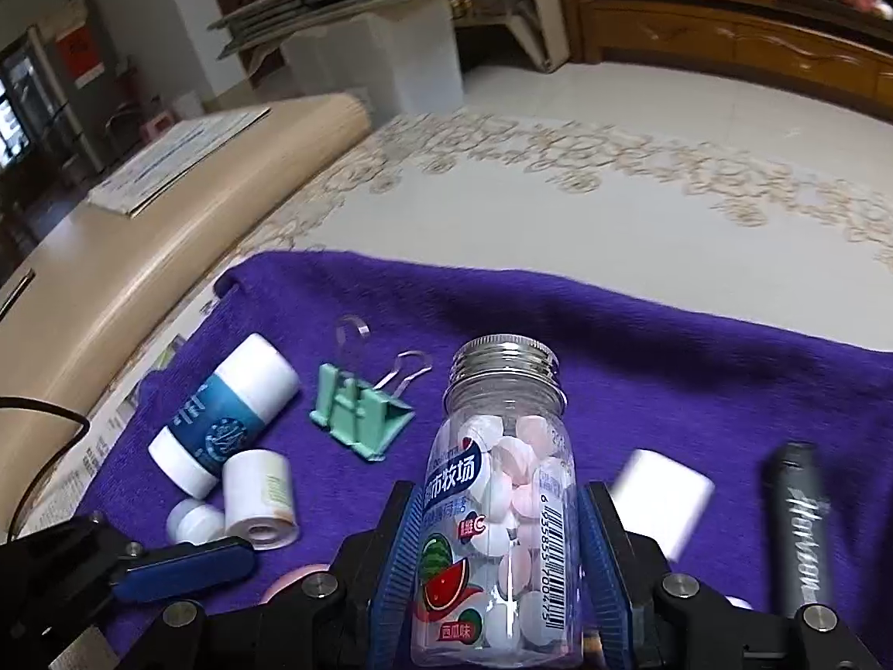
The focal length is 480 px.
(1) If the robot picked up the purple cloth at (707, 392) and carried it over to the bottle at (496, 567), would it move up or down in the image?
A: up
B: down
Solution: B
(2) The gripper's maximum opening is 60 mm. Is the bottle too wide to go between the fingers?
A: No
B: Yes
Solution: A
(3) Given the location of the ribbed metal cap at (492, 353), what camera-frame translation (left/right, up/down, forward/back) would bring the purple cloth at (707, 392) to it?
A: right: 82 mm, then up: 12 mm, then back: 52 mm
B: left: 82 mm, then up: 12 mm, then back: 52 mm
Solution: B
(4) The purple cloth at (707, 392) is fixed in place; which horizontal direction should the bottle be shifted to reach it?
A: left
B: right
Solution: B
